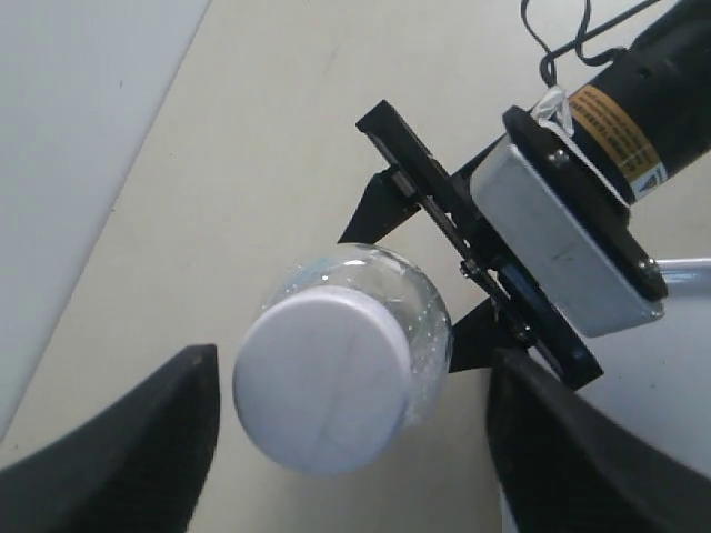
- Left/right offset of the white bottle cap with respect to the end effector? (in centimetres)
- 0.8 centimetres left.
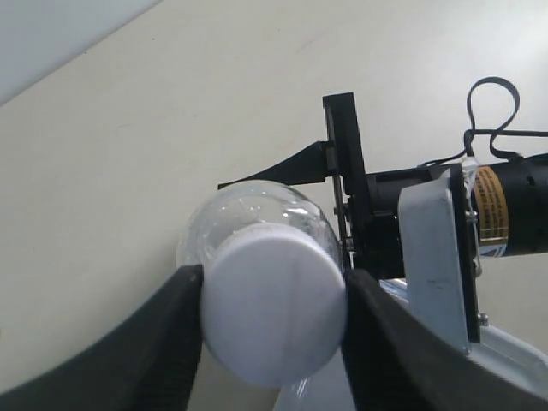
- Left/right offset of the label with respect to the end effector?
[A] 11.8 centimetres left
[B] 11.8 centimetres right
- [B]
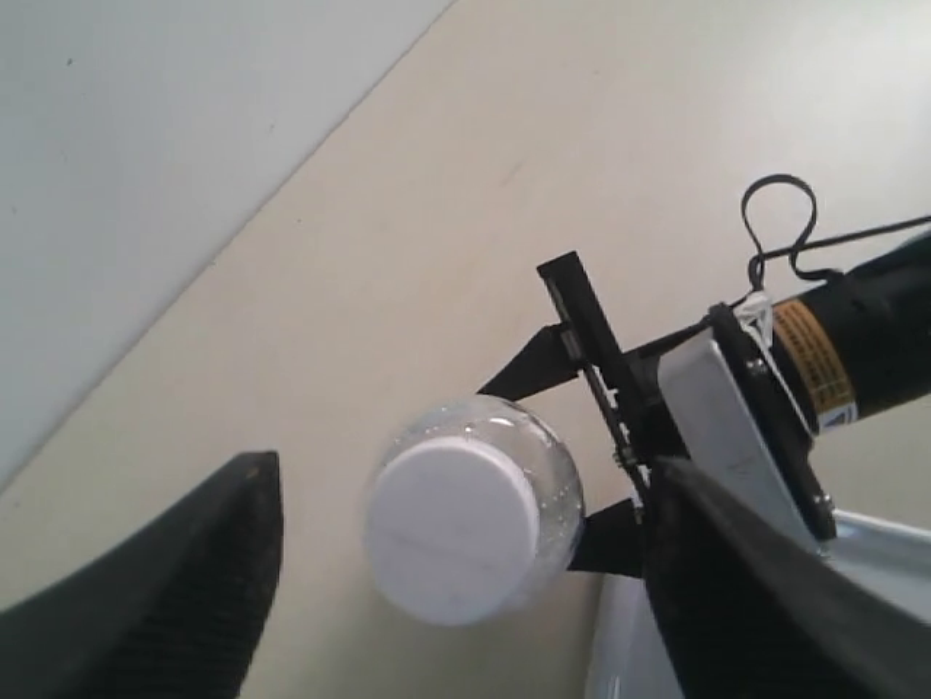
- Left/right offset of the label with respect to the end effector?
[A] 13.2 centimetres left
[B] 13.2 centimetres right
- [B]
